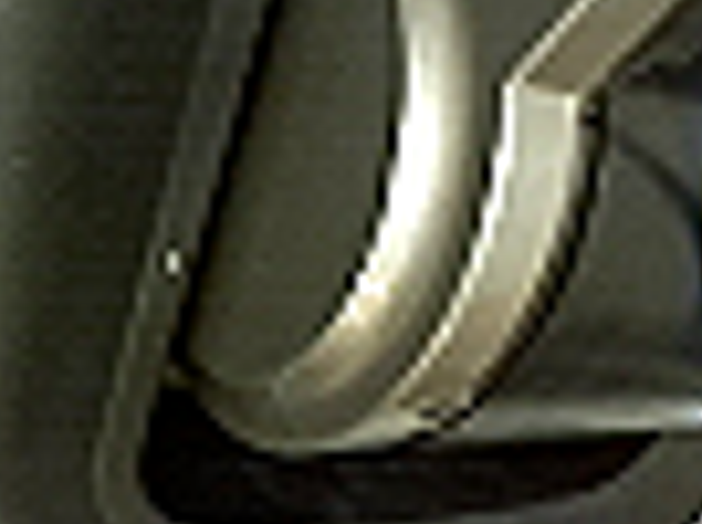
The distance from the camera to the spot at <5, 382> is 20 cm.
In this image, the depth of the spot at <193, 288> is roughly 20 cm.
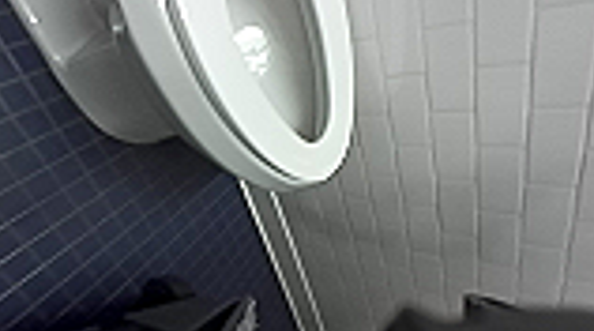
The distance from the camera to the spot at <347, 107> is 59 cm.
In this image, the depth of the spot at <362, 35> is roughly 67 cm.
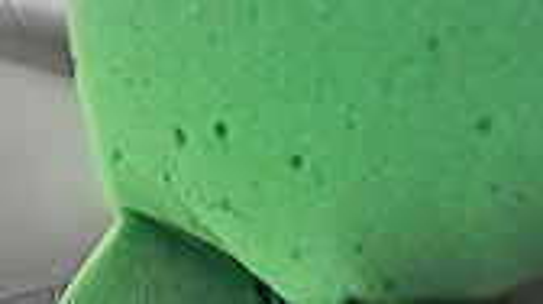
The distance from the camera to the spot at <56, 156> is 37 cm.
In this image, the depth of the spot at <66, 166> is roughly 37 cm.
